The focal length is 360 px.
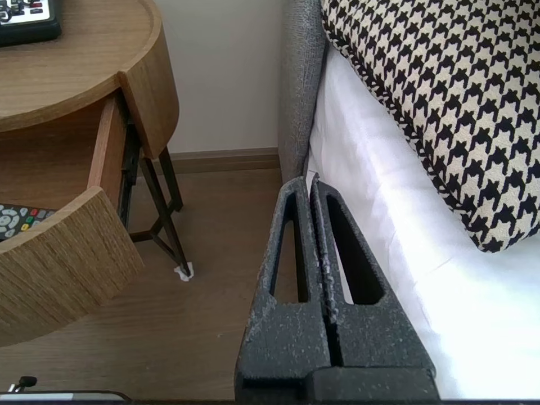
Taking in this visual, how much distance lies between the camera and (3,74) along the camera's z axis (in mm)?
426

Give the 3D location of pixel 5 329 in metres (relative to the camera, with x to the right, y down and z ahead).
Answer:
(-0.225, 0.109, 0.311)

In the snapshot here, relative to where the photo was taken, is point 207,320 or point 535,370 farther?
point 207,320

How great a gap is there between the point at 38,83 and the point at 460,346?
48.7 cm

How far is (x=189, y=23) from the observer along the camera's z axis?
2.491 feet

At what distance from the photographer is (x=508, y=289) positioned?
228 mm

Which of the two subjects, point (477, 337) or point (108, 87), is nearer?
point (477, 337)

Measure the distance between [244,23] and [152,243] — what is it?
0.57 m

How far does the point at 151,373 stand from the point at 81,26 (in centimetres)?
64.5

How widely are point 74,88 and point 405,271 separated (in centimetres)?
40.1

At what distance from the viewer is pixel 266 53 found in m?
0.81

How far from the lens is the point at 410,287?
0.24m

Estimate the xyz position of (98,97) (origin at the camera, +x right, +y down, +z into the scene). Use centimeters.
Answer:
(-20.2, -12.3, 43.0)

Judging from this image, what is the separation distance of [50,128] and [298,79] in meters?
0.34

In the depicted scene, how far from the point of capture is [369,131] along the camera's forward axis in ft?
1.04

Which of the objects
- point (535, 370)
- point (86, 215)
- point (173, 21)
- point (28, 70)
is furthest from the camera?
point (173, 21)

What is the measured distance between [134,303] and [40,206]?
1.591ft

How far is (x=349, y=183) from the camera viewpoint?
0.36m

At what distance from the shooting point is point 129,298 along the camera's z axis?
0.85 meters

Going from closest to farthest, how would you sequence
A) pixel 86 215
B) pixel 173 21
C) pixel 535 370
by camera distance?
pixel 535 370 → pixel 86 215 → pixel 173 21

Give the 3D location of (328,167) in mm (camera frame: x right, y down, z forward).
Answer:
(72, -42, 446)

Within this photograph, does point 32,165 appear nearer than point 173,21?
Yes

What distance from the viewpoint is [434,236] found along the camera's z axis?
0.807ft
